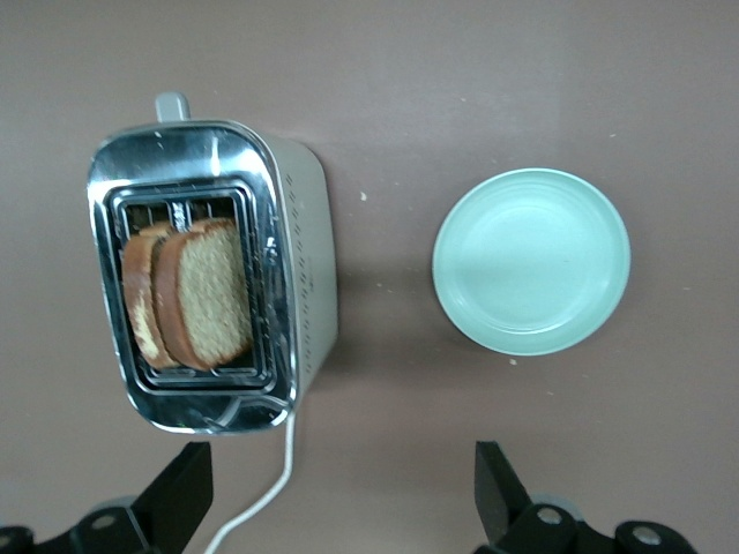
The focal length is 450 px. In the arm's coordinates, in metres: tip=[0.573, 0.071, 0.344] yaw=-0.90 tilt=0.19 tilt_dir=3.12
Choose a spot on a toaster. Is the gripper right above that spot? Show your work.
Toaster: pixel (180, 170)
Spot straight below the gripper: (403, 263)
Gap right in the image ≈ -0.149 m
Gap up in the image ≈ 0.104 m
Image right, in the arm's axes = (cos(yaw), sin(yaw)) = (cos(-0.90), sin(-0.90)) = (0.622, -0.783)
Image up, in the arm's axes = (-sin(yaw), cos(yaw)) = (0.783, 0.622)
Move = gap right · image right + gap up · image up = -0.149 · (0.622, -0.783) + 0.104 · (0.783, 0.622) = (-0.011, 0.181) m
Goal = tip + move = (0.573, 0.071) + (-0.011, 0.181) = (0.562, 0.252) m
Length of the move = √((-0.011)² + 0.181²) = 0.181 m
Lined up (within 0.02 m)? 0.181 ≥ 0.02, so no
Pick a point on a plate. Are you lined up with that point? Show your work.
Plate: pixel (532, 253)
Spot straight below the gripper: (403, 263)
Gap right in the image ≈ 0.140 m
Gap up in the image ≈ 0.014 m
Image right, in the arm's axes = (cos(yaw), sin(yaw)) = (cos(-0.90), sin(-0.90)) = (0.622, -0.783)
Image up, in the arm's axes = (-sin(yaw), cos(yaw)) = (0.783, 0.622)
Move = gap right · image right + gap up · image up = 0.140 · (0.622, -0.783) + 0.014 · (0.783, 0.622) = (0.098, -0.101) m
Goal = tip + move = (0.573, 0.071) + (0.098, -0.101) = (0.671, -0.030) m
Length of the move = √(0.098² + (-0.101)²) = 0.141 m
Lined up (within 0.02 m)? 0.141 ≥ 0.02, so no
